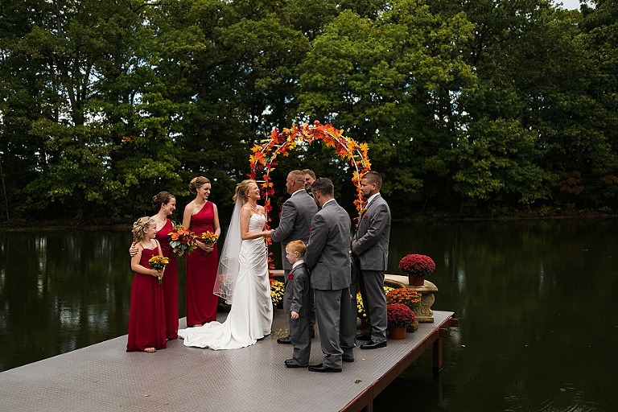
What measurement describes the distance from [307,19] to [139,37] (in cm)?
1028

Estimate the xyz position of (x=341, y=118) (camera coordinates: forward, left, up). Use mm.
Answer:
(32906, -1704, 4565)

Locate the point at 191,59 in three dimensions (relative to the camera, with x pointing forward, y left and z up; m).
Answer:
(33.12, 6.16, 7.73)

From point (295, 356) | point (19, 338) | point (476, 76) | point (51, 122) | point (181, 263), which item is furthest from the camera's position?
point (476, 76)

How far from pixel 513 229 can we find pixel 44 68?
2422 cm

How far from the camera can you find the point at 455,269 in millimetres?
16906

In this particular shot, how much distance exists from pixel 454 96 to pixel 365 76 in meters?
7.02

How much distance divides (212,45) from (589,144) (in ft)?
75.6

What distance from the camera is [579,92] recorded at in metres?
38.0

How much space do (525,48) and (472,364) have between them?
33.5 metres

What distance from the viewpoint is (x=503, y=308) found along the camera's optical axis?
471 inches

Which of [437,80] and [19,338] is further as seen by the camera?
[437,80]

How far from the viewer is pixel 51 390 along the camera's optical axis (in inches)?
227

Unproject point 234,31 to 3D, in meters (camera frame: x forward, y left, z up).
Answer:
(31.72, 3.75, 8.78)

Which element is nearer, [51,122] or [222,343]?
[222,343]

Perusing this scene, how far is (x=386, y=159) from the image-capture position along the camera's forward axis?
33844 mm

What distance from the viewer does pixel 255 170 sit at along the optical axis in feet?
31.8

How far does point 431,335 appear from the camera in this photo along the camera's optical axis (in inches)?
315

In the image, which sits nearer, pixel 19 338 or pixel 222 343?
pixel 222 343

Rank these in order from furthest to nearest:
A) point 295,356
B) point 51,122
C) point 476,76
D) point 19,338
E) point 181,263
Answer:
point 476,76
point 51,122
point 181,263
point 19,338
point 295,356

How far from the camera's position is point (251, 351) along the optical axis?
7297mm

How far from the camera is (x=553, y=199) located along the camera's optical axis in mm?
39688

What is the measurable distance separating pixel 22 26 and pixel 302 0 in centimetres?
1510
